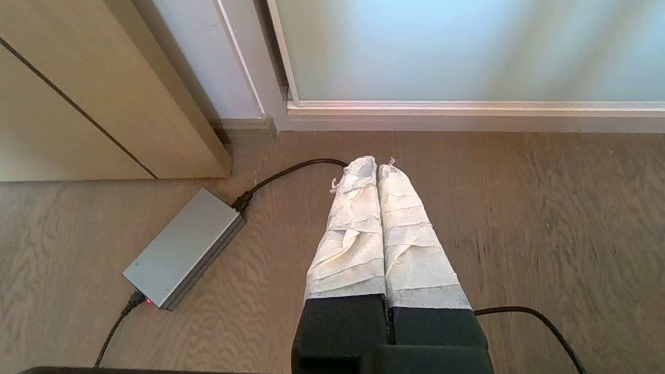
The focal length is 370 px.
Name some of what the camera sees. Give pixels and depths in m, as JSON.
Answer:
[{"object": "brick", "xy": [186, 247], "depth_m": 0.704}]

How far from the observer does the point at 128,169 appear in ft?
2.468

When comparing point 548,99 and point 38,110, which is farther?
point 548,99

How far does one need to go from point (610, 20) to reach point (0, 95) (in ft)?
3.048

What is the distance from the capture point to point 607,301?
2.195 ft

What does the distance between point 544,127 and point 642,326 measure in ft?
1.394

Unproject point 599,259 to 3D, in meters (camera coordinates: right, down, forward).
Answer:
(0.517, 0.139, 0.702)

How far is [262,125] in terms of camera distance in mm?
804

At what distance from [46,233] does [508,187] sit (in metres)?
0.991

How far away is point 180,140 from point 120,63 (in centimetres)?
18.9

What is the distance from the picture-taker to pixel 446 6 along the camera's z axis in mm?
560

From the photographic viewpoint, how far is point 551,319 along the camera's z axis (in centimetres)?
66.3

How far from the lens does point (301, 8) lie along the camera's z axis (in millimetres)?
577

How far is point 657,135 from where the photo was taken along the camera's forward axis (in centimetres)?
80.5

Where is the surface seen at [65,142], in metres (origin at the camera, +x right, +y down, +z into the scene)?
(-0.474, -0.079, 0.662)

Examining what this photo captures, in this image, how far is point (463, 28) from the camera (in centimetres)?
59.7

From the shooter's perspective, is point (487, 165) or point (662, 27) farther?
point (487, 165)

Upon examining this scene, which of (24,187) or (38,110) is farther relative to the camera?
(24,187)
